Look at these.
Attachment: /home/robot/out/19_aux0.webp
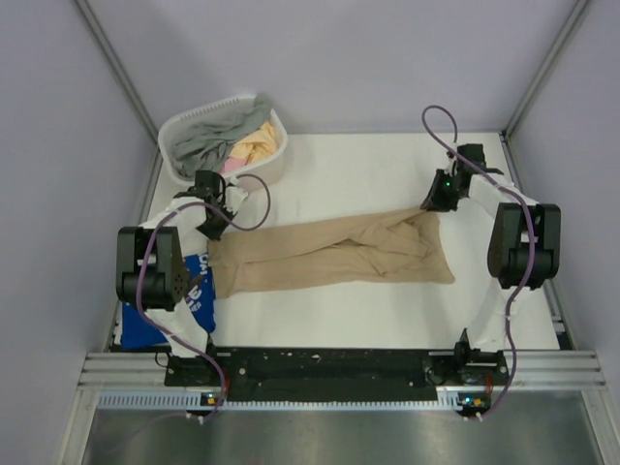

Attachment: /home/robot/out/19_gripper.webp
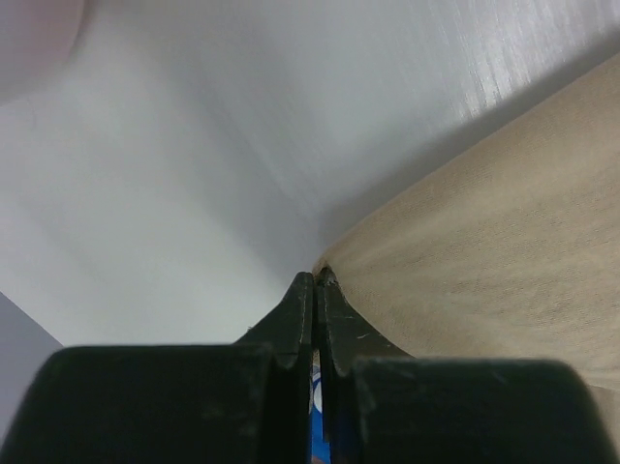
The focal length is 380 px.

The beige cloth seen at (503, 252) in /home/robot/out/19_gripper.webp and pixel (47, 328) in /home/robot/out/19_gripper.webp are 29 centimetres apart.
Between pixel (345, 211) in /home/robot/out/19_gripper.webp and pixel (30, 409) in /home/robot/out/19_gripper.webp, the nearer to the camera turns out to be pixel (30, 409) in /home/robot/out/19_gripper.webp.
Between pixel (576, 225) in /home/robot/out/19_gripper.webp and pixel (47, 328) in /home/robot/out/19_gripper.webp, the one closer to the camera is pixel (576, 225) in /home/robot/out/19_gripper.webp.
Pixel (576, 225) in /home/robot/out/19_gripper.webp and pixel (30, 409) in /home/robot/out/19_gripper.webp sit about 14 centimetres from each other.
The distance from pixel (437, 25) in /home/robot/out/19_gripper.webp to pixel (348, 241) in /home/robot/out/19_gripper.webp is 8 centimetres.
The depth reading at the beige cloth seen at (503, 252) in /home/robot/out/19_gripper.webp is 13 centimetres.
